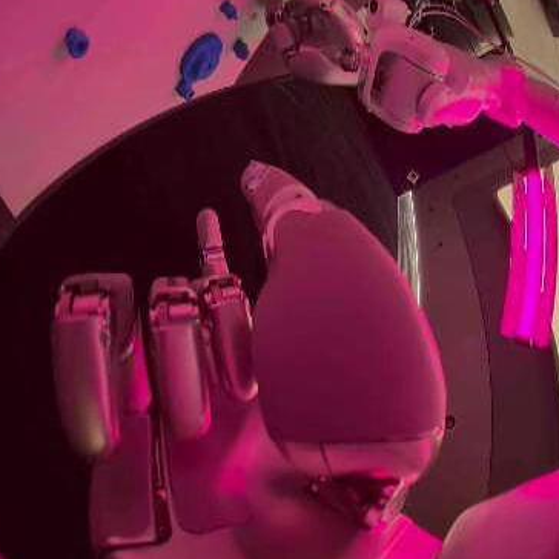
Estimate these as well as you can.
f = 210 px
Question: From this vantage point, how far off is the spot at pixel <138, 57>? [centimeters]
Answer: 11.5 centimeters

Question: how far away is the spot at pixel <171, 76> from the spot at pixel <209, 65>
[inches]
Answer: 1.9 inches

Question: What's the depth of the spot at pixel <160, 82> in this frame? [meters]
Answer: 0.169 meters

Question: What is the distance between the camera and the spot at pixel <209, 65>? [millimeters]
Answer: 191 millimeters

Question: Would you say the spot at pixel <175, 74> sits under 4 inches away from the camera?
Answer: no

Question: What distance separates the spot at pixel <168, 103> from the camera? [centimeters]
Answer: 21.5 centimeters

